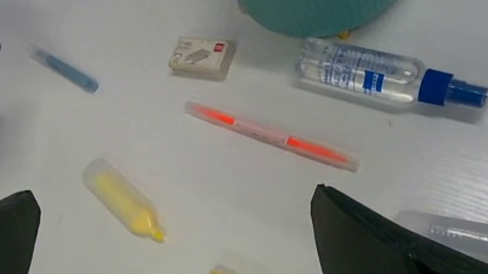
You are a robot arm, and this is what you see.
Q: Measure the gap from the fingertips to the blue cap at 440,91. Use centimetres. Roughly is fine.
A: 23
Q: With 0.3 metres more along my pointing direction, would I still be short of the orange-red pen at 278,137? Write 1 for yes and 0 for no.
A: 0
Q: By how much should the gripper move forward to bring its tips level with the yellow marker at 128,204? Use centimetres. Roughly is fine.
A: 13
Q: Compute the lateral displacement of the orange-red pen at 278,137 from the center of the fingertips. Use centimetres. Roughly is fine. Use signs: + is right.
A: 7
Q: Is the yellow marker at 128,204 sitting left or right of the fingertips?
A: left
